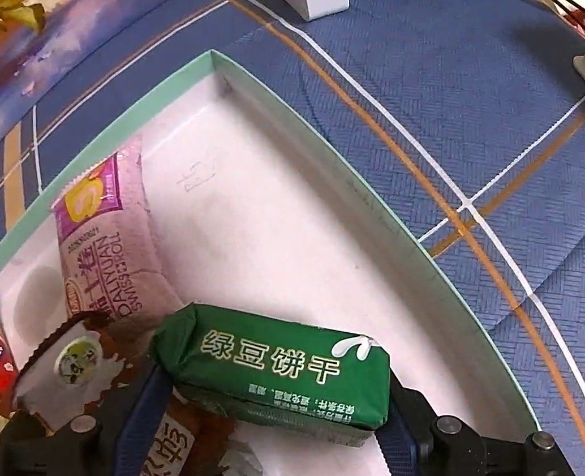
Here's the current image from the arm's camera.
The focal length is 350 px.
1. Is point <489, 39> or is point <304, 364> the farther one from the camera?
Point <489, 39> is further.
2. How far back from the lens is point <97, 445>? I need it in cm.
5.9cm or so.
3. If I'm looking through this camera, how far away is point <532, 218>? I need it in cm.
Its depth is about 12.9cm.
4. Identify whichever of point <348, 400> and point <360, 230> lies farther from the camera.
Looks like point <360, 230>.
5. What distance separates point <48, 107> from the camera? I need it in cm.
23.3cm, roughly.
